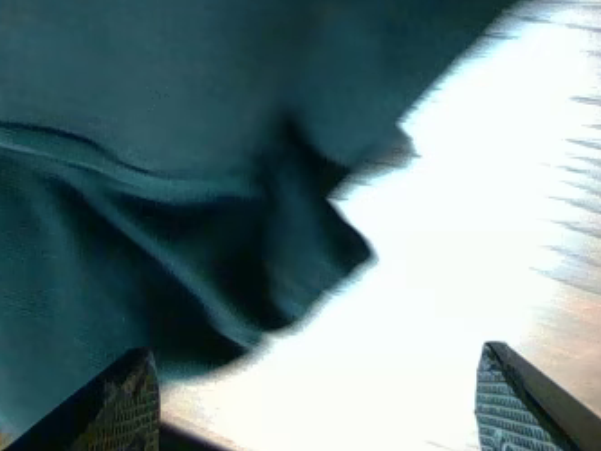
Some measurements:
How do I get my jaws over to the fabric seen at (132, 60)? Need all three directions. -> To get to the fabric: 41 mm left, 40 mm up and 58 mm forward.
